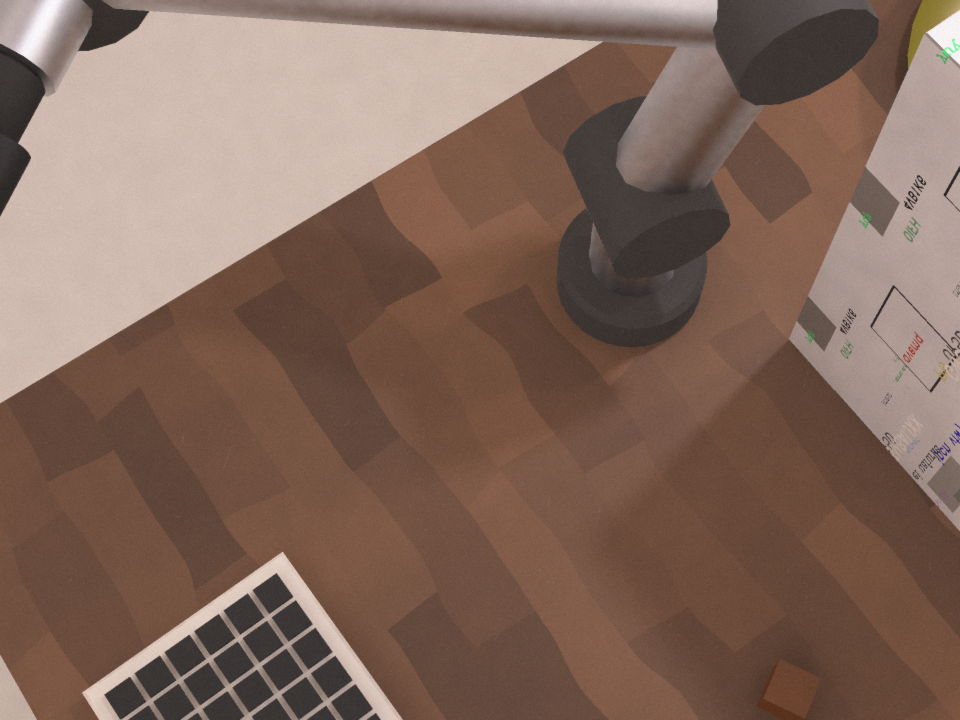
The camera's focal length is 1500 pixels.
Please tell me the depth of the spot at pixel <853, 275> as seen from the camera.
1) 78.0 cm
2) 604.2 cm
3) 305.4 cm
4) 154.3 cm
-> 1
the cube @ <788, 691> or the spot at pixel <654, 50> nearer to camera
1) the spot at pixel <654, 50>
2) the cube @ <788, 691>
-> 2
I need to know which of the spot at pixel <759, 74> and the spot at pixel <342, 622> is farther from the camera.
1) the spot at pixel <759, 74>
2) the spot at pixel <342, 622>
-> 2
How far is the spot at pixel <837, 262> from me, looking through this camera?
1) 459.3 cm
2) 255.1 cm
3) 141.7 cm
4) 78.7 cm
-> 4
